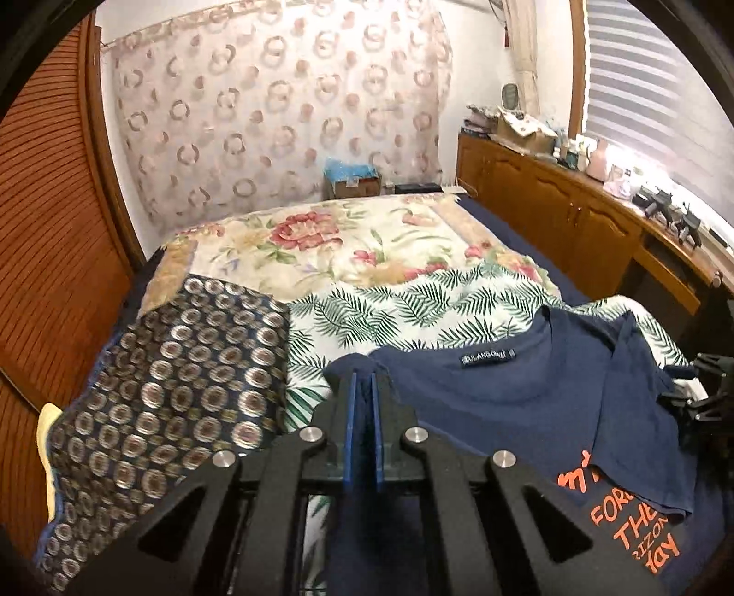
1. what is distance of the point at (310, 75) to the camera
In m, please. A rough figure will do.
1.3 meters.
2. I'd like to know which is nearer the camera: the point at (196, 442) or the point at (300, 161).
The point at (196, 442).
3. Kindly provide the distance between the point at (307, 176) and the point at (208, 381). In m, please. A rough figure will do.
1.8 meters.
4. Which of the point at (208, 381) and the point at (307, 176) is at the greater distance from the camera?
The point at (307, 176).
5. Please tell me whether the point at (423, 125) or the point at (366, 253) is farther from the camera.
The point at (423, 125).
